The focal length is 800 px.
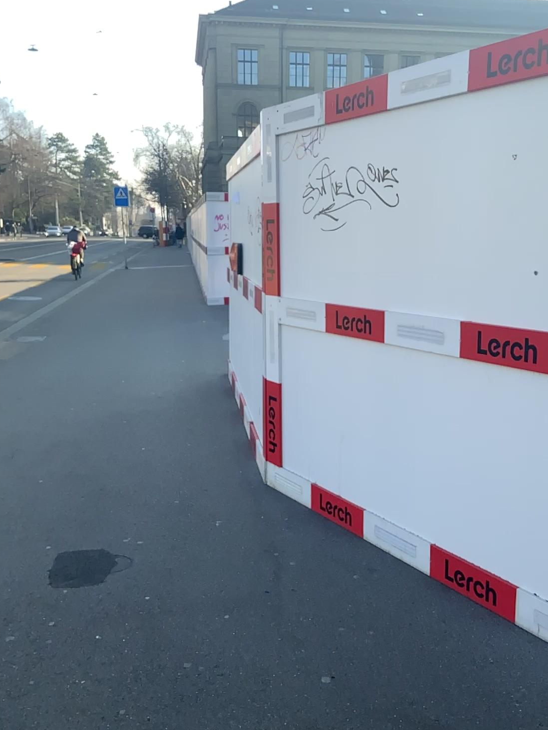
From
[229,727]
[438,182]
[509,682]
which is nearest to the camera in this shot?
[229,727]

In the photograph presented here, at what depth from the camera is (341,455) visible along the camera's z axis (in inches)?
159

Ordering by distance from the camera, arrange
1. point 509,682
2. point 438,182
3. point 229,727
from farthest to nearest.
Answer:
point 438,182 → point 509,682 → point 229,727

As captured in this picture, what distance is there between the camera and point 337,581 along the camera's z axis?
3426 millimetres

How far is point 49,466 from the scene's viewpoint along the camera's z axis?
4852mm

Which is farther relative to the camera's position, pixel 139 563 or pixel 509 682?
pixel 139 563

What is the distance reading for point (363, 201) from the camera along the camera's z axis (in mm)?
3642

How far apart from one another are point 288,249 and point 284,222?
138 mm

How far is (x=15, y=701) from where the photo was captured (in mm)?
2551

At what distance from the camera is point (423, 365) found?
338cm

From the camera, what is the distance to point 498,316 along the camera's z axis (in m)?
2.98

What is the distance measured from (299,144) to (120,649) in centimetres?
251

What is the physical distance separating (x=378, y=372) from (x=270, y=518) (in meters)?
1.04

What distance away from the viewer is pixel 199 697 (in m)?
2.57

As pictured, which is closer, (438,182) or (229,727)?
(229,727)

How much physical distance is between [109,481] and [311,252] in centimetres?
177

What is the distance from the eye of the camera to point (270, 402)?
4582 mm

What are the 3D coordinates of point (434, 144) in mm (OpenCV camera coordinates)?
(636, -871, 3163)

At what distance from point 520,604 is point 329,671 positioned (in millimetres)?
808

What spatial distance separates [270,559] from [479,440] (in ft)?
3.79

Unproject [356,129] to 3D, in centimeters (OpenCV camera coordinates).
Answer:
(38, -108, 367)

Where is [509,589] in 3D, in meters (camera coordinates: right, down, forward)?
(0.90, 0.86, 3.03)
